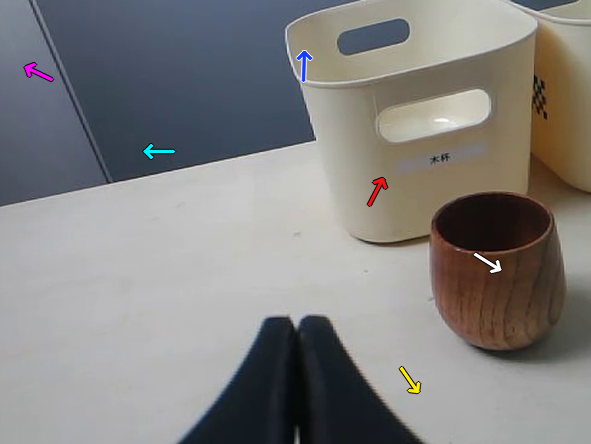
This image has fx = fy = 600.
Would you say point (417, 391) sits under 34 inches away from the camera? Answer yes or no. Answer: Yes.
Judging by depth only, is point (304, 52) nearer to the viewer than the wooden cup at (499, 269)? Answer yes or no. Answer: No.
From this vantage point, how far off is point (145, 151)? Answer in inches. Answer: 43
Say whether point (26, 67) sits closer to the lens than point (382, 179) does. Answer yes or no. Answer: No.
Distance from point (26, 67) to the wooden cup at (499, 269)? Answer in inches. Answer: 36
